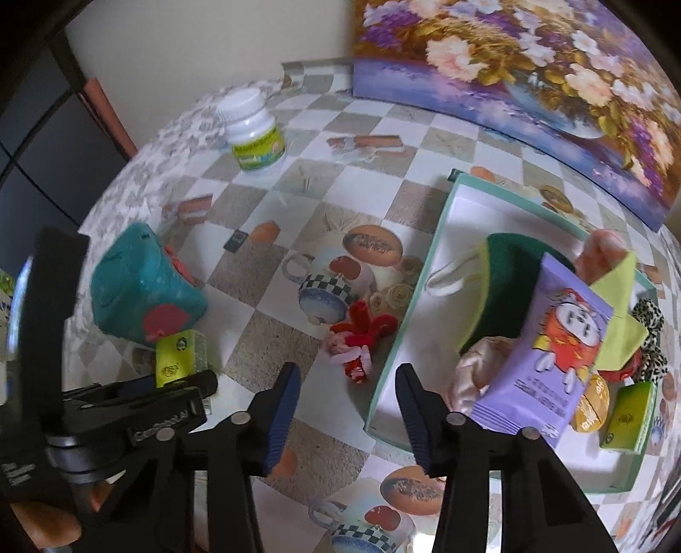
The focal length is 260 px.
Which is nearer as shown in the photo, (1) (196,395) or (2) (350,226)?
(1) (196,395)

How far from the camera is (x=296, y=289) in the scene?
0.213 m

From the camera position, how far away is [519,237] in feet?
0.473

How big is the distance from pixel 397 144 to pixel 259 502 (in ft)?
1.265

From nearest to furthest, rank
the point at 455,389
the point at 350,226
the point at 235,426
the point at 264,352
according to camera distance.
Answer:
the point at 235,426 → the point at 455,389 → the point at 264,352 → the point at 350,226

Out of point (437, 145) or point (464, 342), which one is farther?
point (437, 145)

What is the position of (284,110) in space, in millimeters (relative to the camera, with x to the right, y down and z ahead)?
(-101, -314, 341)

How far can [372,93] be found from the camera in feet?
1.030

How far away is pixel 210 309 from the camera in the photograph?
21.6 cm

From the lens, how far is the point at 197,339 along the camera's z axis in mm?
173

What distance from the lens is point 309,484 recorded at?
0.154 m

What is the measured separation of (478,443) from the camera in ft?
0.201

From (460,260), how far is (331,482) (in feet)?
0.658

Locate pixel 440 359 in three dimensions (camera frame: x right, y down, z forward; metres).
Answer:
(0.069, 0.043, 0.176)

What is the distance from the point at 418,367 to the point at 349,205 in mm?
160

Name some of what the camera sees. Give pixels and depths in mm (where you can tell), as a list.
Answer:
- white pill bottle (253, 132): 214 mm
- flower painting (531, 76)
- green sponge (506, 280): 143 mm
- purple baby wipes pack (549, 340): 97 mm
- lime cloth (616, 306)
- leopard scrunchie (651, 332)

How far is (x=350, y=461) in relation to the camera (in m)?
0.159

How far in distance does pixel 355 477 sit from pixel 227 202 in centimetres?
29.9
